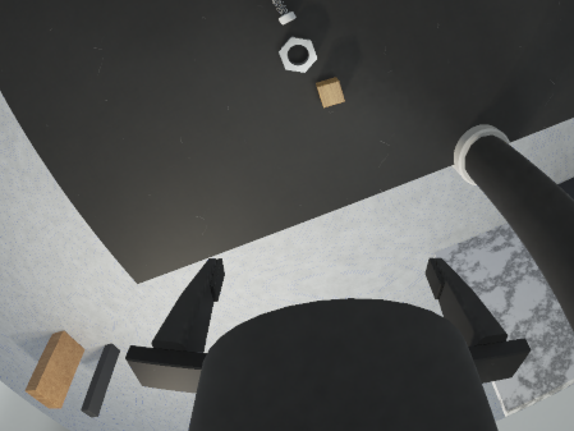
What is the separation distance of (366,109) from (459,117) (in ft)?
0.438

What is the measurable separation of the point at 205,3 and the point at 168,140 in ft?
0.606

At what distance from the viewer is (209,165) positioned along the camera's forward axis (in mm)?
463

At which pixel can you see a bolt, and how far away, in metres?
(279, 4), 0.339 metres

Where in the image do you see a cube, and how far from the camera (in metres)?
(330,92), 0.384 metres

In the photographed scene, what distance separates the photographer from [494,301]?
51.58 inches

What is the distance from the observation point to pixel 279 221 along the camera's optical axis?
513mm

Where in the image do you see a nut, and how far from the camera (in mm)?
(298, 64), 380 mm

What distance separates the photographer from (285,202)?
495mm

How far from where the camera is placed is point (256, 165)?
46.4 centimetres

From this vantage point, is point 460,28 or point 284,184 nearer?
point 460,28

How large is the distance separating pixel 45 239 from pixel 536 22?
2.228 meters

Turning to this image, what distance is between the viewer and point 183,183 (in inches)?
18.82

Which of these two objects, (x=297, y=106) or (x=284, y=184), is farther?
(x=284, y=184)

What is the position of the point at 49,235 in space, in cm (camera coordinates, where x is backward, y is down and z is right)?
(-166.3, 11.8, -135.2)

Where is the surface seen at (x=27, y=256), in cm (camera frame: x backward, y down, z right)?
(-175.3, 25.7, -162.4)

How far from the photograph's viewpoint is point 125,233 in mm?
526

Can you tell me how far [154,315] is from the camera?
1.979 meters

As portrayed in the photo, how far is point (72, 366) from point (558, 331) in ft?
9.545
